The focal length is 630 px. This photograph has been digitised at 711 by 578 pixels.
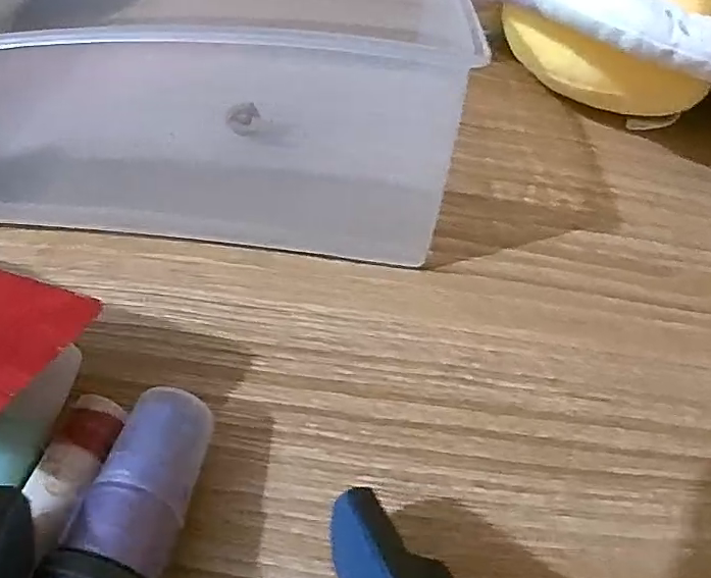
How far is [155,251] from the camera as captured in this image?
196 mm

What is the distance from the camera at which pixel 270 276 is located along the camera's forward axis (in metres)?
0.192

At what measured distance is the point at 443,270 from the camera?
0.659ft

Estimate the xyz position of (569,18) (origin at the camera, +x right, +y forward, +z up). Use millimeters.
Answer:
(88, 218, 102)

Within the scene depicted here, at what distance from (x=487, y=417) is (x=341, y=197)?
7.4cm

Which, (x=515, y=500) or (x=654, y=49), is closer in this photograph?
(x=515, y=500)

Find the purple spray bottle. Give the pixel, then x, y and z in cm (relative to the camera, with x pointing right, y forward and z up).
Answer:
(108,558), at (-4.4, 10.2, -5.0)

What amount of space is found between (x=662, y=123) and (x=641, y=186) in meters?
0.053

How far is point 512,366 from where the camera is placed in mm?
175

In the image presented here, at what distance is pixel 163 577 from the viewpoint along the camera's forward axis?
0.121 m

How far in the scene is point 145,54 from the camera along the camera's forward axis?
14.8 cm

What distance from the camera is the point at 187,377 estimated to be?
16.1 centimetres

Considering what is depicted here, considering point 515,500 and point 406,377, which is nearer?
point 515,500

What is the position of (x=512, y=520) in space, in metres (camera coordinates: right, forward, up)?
(0.040, 0.141, -0.053)

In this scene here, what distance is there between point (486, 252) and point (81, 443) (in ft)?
0.464

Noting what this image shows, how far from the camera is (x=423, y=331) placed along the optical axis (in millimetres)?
181

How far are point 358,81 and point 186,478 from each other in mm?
103

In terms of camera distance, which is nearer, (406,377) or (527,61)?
(406,377)
